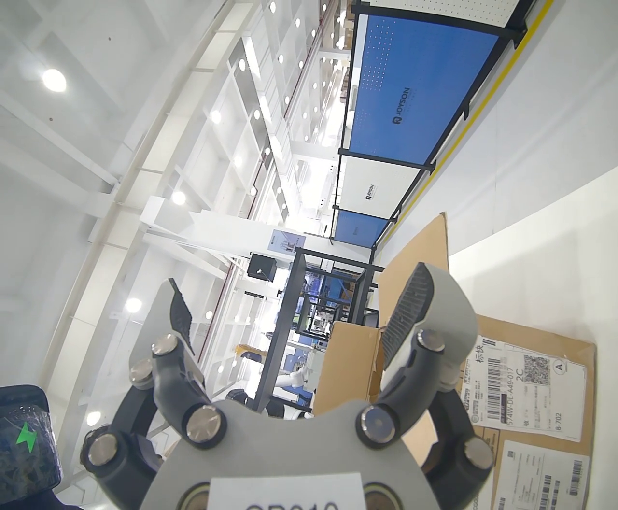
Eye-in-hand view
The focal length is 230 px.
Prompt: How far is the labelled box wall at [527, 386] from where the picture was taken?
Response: Roughly 20.4 centimeters.

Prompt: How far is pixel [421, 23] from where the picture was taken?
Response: Roughly 162.0 centimeters.

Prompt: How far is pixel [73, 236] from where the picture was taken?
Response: Roughly 328.4 centimeters.

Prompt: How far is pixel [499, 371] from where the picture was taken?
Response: Roughly 21.1 centimeters.

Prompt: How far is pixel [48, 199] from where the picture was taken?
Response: Roughly 292.3 centimeters.

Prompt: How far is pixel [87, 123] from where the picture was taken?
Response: Roughly 303.1 centimeters.

